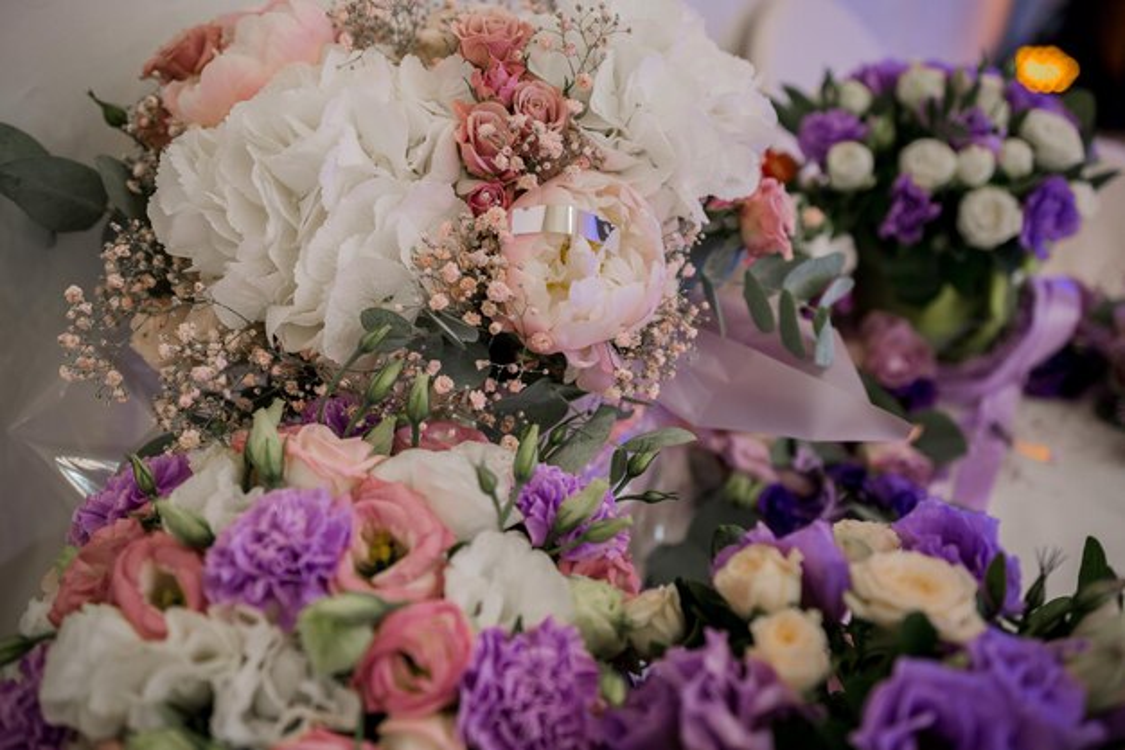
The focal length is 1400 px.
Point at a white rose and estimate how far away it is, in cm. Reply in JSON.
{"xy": [455, 484], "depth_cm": 59.9}
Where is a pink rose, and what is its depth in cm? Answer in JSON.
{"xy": [394, 545], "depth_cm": 58.9}
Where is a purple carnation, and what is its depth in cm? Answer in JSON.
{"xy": [279, 553], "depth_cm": 55.2}
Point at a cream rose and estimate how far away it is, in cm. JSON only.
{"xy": [915, 594], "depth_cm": 55.1}
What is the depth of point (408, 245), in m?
0.70
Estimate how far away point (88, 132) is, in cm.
89.6
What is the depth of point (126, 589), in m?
0.56
